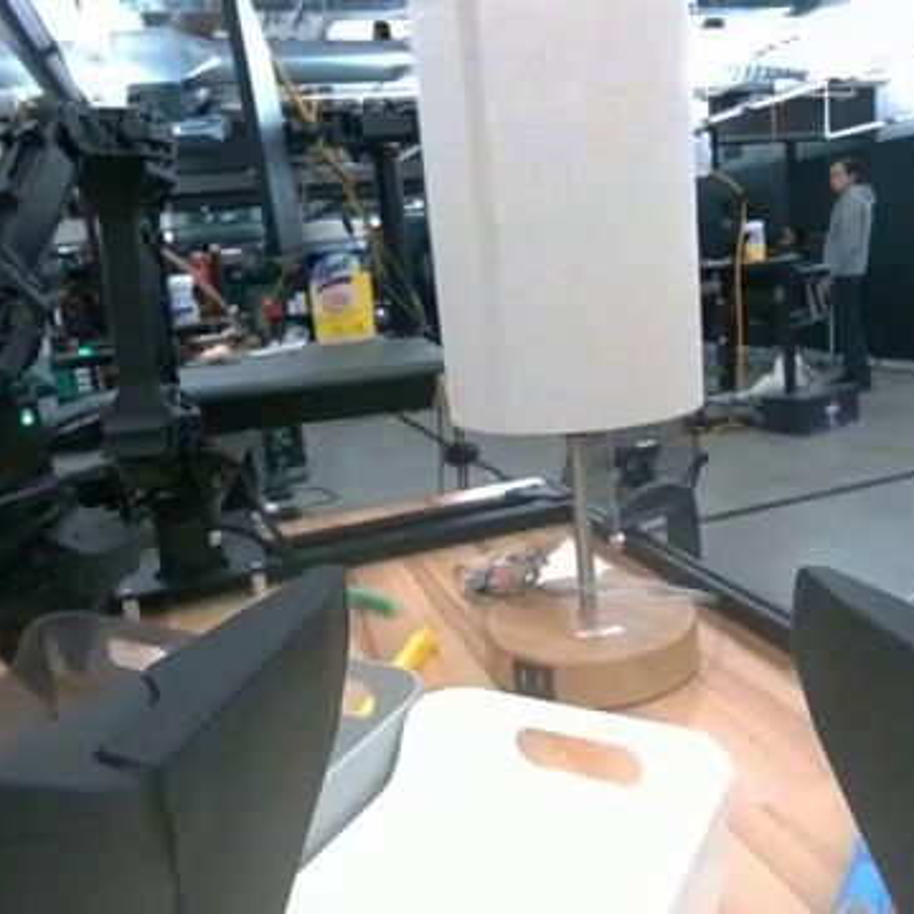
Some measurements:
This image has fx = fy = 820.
Input: how far forward must the claw go to be level with the paper-towel roll near (552, 74)
Output: 33 centimetres
Input: In the wrist-mounted camera's frame, is an up or a down shift needed to point at the paper-towel roll near (552, 74)?
Output: up
